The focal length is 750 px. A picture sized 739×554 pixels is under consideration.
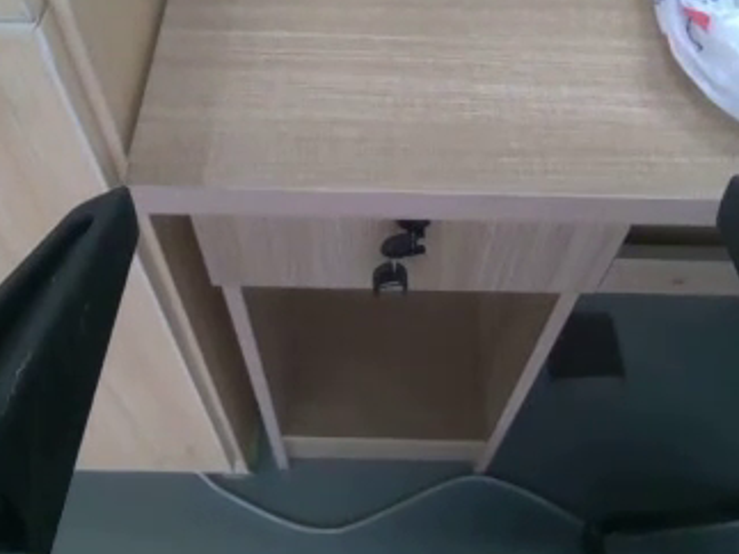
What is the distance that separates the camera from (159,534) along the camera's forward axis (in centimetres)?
104.4

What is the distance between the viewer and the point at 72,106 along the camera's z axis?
1.317ft

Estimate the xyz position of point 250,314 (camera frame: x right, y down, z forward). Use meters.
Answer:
(-0.105, 0.034, 0.676)

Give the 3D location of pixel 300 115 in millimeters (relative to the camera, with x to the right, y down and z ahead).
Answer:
(-43, -101, 474)

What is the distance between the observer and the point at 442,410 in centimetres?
101.9

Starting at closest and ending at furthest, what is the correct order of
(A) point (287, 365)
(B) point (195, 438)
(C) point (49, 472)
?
(C) point (49, 472) → (B) point (195, 438) → (A) point (287, 365)

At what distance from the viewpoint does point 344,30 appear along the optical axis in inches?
20.26

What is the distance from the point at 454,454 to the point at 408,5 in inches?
27.37

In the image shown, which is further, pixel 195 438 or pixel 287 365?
pixel 287 365

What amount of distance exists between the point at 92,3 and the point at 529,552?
0.905 metres

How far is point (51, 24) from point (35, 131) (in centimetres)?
7.5

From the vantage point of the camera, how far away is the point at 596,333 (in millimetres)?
1203

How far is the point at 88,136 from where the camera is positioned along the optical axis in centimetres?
42.5

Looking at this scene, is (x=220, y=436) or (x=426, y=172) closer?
(x=426, y=172)

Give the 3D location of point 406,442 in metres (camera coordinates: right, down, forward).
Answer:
(0.050, 0.219, 1.015)

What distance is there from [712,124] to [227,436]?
0.654m

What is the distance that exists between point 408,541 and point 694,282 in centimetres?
62.1

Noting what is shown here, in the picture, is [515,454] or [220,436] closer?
[220,436]

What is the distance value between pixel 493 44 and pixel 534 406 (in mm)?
751

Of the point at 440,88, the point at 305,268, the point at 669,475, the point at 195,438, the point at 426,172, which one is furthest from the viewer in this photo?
the point at 669,475

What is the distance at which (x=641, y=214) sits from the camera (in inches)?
18.21

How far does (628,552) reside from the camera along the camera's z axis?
3.455 feet

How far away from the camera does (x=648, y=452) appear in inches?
44.14
